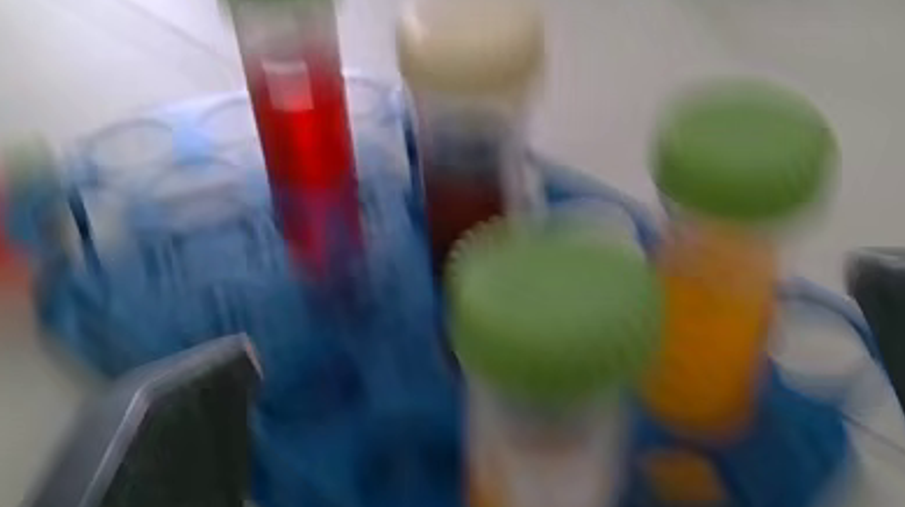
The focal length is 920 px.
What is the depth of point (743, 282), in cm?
18.4
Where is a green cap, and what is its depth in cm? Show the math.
Pixel: (745, 150)
Edges: (652, 152), (834, 152)
Apparent size = 834 - 652 = 182 px
Real size: about 3.5 cm
Distance = focal length * real size / apparent size = 920 * 3.5 / 182 = 17.7 cm
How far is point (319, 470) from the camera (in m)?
0.216
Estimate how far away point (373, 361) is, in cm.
24.5
